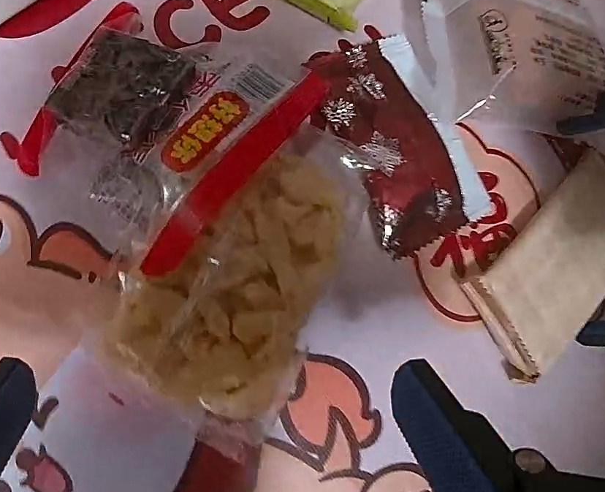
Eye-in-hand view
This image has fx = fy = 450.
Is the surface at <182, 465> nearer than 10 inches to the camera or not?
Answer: yep
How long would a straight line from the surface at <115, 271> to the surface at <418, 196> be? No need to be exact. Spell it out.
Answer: four inches
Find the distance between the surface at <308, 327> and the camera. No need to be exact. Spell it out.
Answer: six inches
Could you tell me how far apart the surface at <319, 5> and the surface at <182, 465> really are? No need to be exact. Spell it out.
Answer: seven inches
